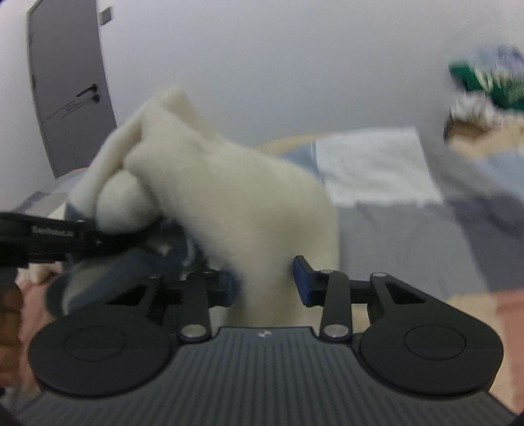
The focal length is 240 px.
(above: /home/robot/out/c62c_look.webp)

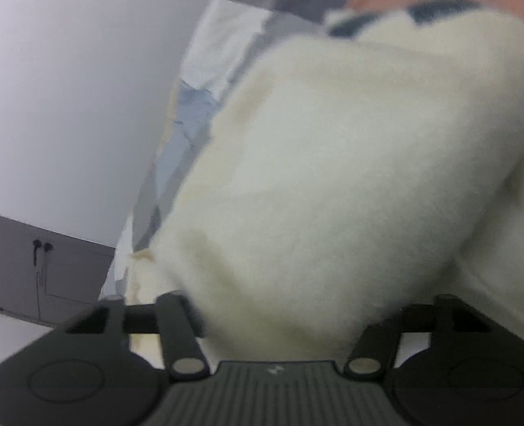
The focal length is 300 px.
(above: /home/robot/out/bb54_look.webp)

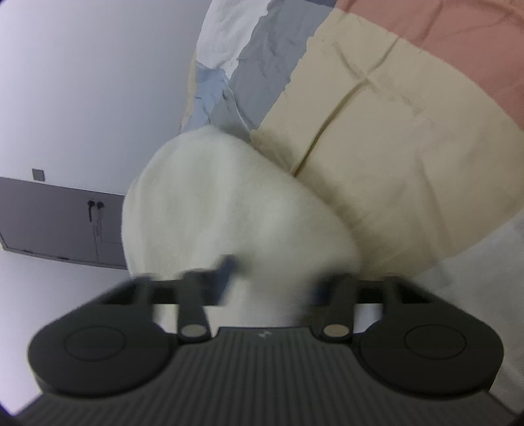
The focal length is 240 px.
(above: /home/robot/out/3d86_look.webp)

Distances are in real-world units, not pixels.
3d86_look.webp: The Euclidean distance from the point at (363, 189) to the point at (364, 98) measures 6.6cm.
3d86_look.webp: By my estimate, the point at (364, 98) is 14.9cm from the camera.
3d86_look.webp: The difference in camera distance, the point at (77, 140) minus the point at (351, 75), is 82.2cm.
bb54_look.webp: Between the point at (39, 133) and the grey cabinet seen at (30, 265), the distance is 84.2cm.
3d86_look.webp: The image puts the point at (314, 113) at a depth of 18.9cm.
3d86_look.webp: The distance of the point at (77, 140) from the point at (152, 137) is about 44.9cm.
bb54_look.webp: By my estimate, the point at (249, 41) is 41.9cm from the camera.
